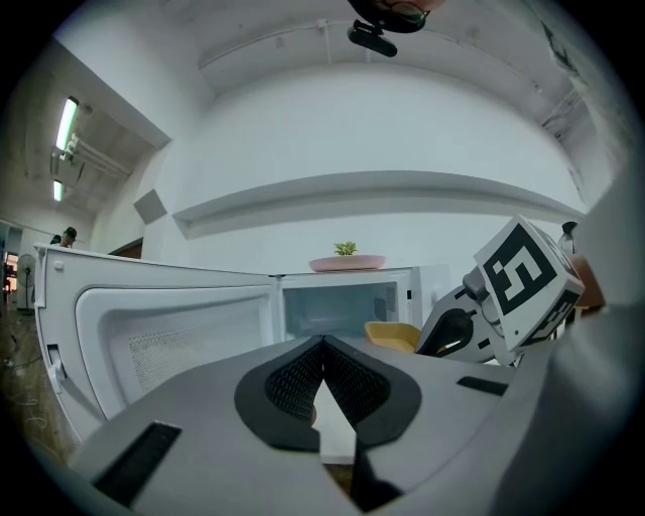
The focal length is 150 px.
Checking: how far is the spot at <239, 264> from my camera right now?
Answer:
85.2cm
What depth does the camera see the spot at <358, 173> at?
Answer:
66.5cm
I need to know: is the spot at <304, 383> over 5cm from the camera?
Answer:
yes
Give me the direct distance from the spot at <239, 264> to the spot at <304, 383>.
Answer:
91.8cm
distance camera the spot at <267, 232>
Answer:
85.2cm
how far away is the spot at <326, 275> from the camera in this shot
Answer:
35.1cm
